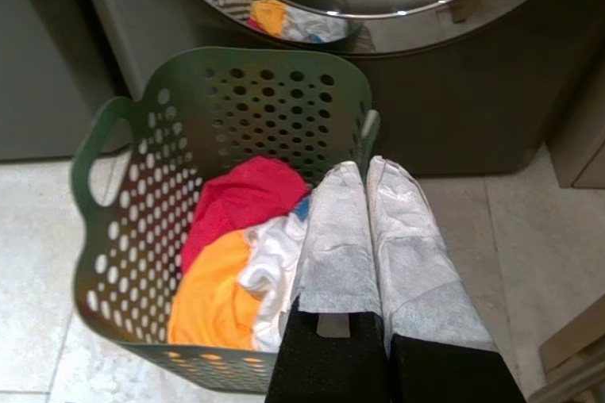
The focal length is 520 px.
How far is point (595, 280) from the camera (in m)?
0.812
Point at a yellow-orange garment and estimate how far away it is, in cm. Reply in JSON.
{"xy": [215, 307], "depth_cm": 67.9}
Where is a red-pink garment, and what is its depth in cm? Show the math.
Position in the image: (254, 193)
Edge pixels: (190, 230), (294, 170)
Size in pixels = √((294 − 190)² + (230 − 170)²) = 120 px
Actual size ≈ 17.9 cm
Distance from the camera = focal length × actual size / size in pixels = 520 × 17.9 / 120 = 77.6 cm
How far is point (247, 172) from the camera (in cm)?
77.7
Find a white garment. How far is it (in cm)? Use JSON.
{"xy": [275, 237], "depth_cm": 68.9}
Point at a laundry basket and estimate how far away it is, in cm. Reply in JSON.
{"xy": [236, 105], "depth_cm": 71.3}
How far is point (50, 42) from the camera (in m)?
0.700
